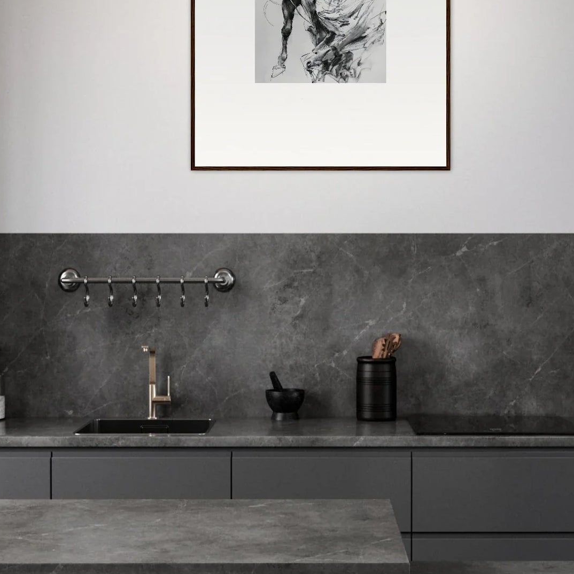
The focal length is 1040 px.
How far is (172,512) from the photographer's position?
8.25ft

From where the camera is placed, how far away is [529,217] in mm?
4491

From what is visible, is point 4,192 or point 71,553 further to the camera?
point 4,192

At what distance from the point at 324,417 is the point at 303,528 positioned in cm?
217

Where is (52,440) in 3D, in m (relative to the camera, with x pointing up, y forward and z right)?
(-0.57, 3.89, -0.87)

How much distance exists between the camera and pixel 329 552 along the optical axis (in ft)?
6.93

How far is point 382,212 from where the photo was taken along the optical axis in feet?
14.8

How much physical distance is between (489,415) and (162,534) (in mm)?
2468

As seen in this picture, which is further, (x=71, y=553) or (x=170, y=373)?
(x=170, y=373)

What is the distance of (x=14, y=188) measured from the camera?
4.57m

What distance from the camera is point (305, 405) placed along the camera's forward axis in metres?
4.50

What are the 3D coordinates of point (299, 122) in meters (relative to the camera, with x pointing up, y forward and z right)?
(0.71, 4.52, 0.05)

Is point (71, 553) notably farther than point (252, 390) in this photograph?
No

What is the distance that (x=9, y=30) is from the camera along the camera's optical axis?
15.0ft

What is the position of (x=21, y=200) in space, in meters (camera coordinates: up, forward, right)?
(0.38, 4.57, -1.15)

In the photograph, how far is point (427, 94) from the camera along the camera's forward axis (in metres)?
4.49

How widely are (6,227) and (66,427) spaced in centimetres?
97

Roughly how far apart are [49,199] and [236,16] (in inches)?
44.5

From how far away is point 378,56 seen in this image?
4.51 meters

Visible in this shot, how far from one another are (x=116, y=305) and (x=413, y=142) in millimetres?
1465

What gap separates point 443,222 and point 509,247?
1.00ft
